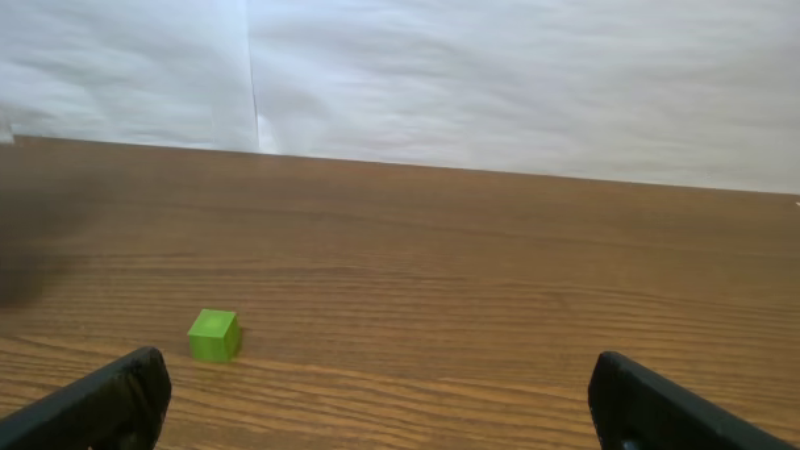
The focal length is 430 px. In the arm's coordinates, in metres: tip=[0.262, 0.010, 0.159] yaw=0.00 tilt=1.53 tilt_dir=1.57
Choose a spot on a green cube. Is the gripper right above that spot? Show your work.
Green cube: at (213, 333)
Where the gripper would land: below the image
Offset right in the image ≈ -0.113 m
Offset up in the image ≈ 0.154 m
Image right, in the arm's axes = (cos(yaw), sin(yaw)) = (cos(0.00), sin(0.00)) = (1.000, 0.000)
Image up, in the arm's axes = (-sin(yaw), cos(yaw)) = (0.000, 1.000)
Move = offset right × image right + offset up × image up = -0.113 × (1.000, 0.000) + 0.154 × (0.000, 1.000) = (-0.113, 0.154) m
New position = tip + move = (0.262, 0.010) + (-0.113, 0.154) = (0.149, 0.164) m
Length of the move = √((-0.113)² + 0.154²) = 0.191 m
Lined up (within 0.02 m)? 0.191 ≥ 0.02, so no
